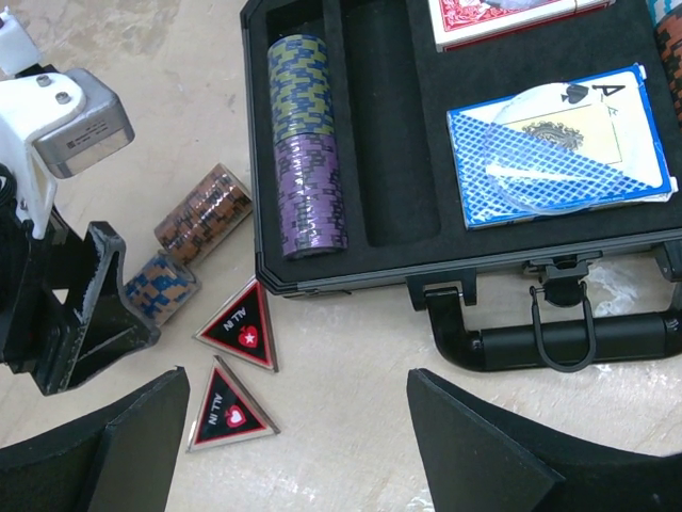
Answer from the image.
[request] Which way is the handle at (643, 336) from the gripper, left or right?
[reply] Right
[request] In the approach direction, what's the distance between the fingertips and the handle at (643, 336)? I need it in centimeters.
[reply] 6 cm
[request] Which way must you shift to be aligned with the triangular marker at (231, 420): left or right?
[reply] Left
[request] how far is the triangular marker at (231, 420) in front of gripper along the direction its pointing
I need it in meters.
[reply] 0.08 m
